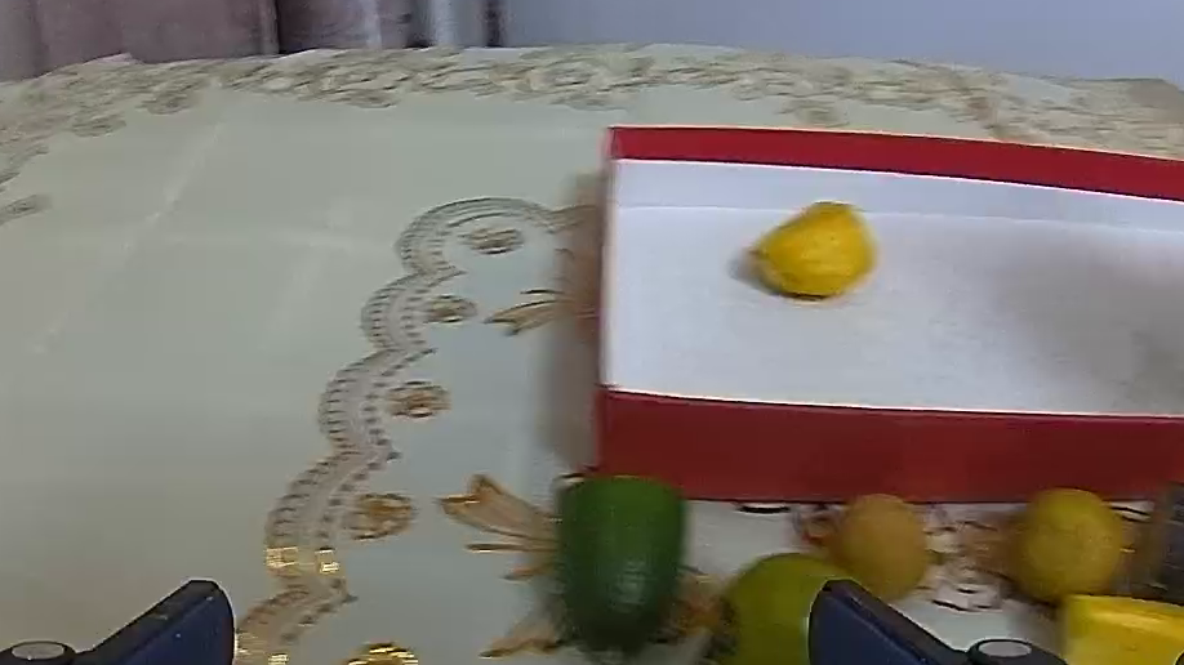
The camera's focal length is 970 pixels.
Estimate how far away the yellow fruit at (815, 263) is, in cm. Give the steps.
Real span ≈ 3.2 cm
Endpoints: (790, 217), (834, 298)
Span in pixels = sqrt((834 - 790)^2 + (298 - 217)^2) = 92 px
Depth = focal length * real span / span in pixels = 970 * 3.2 / 92 = 33.7 cm
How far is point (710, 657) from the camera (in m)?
0.211
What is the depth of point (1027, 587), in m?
0.212
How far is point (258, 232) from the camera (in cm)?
39.0
